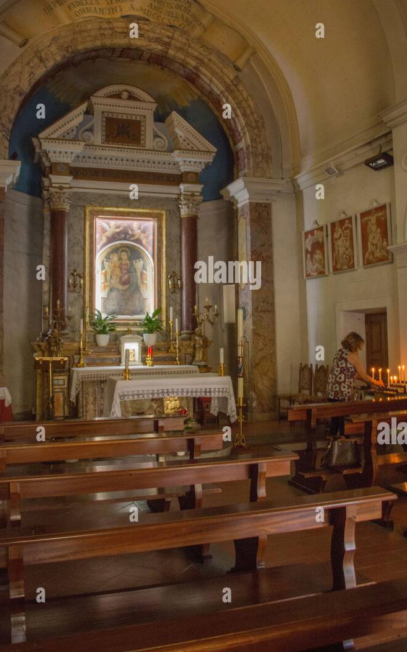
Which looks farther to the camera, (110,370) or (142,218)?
(142,218)

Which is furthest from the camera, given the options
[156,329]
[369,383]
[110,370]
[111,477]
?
[156,329]

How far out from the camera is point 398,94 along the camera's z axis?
8183 mm

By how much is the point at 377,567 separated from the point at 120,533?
2.31m

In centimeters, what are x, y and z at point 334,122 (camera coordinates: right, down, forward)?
(232, -362, 1017)

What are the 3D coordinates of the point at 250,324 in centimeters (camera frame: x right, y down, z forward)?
(91, -3, 1121)

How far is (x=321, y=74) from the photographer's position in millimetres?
10031

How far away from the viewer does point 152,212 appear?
12411 millimetres

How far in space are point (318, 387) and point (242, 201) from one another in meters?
3.99

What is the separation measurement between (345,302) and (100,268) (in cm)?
511

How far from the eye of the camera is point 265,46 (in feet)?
35.0

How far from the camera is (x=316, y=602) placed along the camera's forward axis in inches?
82.6

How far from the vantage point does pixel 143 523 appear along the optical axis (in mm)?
2609

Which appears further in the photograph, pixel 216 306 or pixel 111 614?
pixel 216 306

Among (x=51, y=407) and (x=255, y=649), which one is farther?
(x=51, y=407)

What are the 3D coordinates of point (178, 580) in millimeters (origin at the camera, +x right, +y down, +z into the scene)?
(-161, 1659, 3894)

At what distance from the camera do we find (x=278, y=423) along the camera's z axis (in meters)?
10.5

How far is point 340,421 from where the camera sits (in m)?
6.91

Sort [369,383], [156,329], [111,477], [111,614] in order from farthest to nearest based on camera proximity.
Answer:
[156,329] > [369,383] > [111,477] > [111,614]

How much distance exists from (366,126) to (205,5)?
3.98 metres

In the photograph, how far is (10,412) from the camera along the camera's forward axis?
9064 mm

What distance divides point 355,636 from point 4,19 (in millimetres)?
10531

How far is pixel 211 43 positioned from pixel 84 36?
95.1 inches
